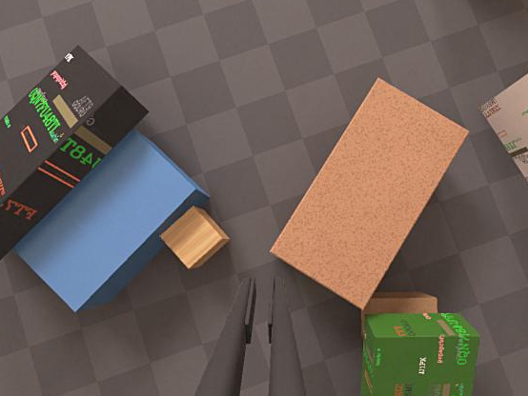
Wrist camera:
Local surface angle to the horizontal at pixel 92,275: 0 deg
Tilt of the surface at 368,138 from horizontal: 0 deg
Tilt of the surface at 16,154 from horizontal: 31 deg
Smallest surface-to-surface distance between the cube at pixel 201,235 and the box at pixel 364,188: 3.2cm
